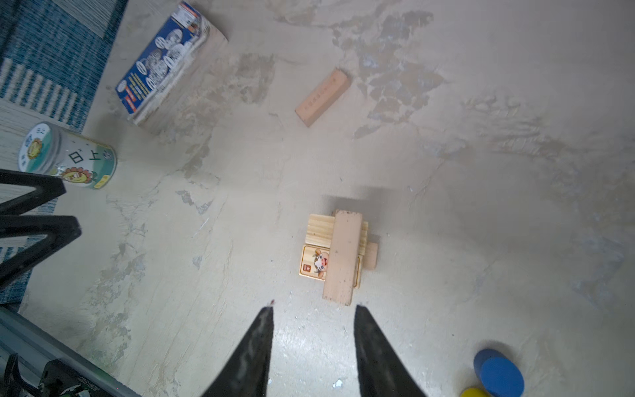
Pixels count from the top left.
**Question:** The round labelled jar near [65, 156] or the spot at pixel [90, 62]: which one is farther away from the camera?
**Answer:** spot at pixel [90, 62]

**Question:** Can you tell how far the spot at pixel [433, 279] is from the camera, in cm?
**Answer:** 22.3

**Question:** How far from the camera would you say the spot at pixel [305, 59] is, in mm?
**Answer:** 322

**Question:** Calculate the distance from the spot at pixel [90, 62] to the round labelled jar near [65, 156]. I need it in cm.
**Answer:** 32.3

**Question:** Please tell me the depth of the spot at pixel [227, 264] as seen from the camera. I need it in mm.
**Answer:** 297

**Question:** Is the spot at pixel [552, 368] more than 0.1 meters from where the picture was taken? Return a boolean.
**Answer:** true

